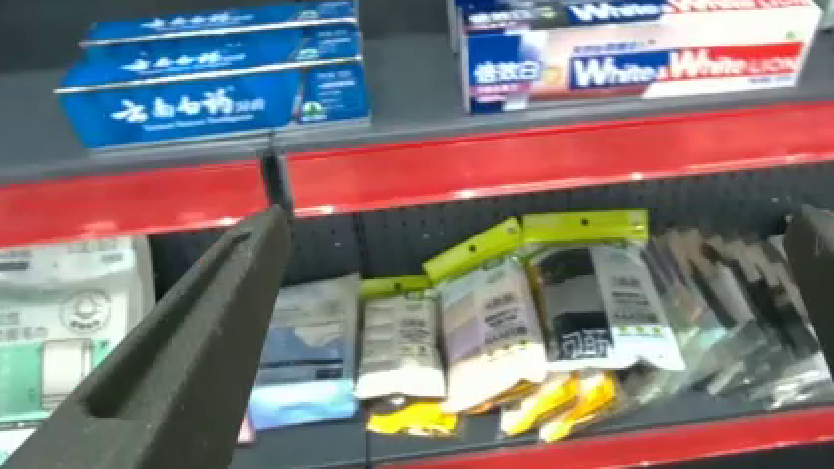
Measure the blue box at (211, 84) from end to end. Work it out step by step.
Actual span ≈ 17.7 cm
Opposite edges: (61, 100), (360, 69)
Span in the image = √((360 − 61)² + (100 − 69)²) = 301 px
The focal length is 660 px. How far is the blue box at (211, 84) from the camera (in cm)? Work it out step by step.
Distance from the camera = focal length × actual span ÷ span in the image = 660 × 17.7 ÷ 301 = 38.8 cm
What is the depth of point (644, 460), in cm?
69.8
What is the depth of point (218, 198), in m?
0.411
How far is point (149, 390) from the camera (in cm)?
8.6
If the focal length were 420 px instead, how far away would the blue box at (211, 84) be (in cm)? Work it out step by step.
Distance from the camera = focal length × actual span ÷ span in the image = 420 × 17.7 ÷ 301 = 24.7 cm
